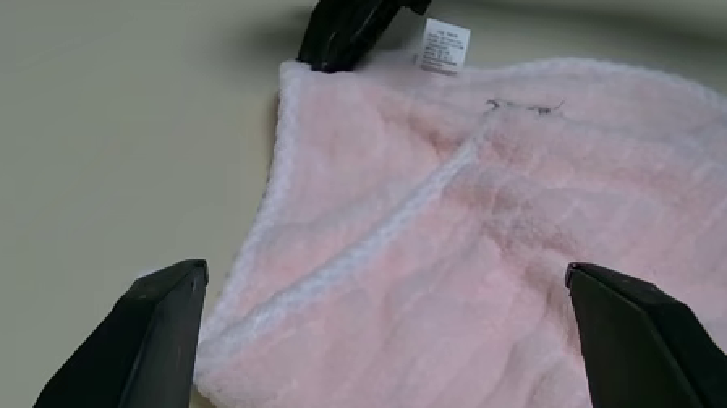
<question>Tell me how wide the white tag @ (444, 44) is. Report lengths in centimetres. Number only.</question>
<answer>2.6</answer>
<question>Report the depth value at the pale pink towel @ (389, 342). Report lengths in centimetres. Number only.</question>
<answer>22.5</answer>
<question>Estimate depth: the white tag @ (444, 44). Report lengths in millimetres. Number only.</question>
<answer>358</answer>
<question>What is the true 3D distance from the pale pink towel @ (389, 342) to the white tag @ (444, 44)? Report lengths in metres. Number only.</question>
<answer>0.200</answer>
